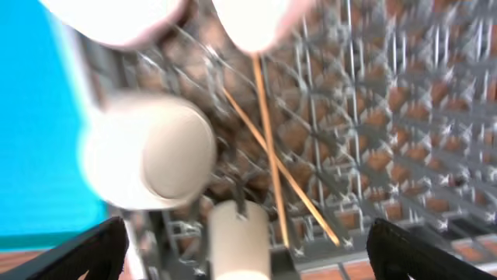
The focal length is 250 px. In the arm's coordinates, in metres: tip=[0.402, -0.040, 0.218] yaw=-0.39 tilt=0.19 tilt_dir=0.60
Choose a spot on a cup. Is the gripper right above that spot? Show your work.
Cup: pixel (236, 241)
Going straight down, the gripper lands at: (228, 118)
Error right in the image ≈ 0.003 m
Error up in the image ≈ -0.110 m
Image right, in the arm's axes = (cos(yaw), sin(yaw)) = (cos(-0.39), sin(-0.39)) = (0.925, -0.380)
Image up, in the arm's axes = (-sin(yaw), cos(yaw)) = (0.380, 0.925)
Move = error right × image right + error up × image up = 0.003 × (0.925, -0.380) + (-0.110) × (0.380, 0.925) = (-0.039, -0.103) m
New position = tip + move = (0.402, -0.040) + (-0.039, -0.103) = (0.363, -0.143) m
Distance to move = √((-0.039)² + (-0.103)²) = 0.110 m
Lined up (within 0.02 m)? 0.110 ≥ 0.02, so no
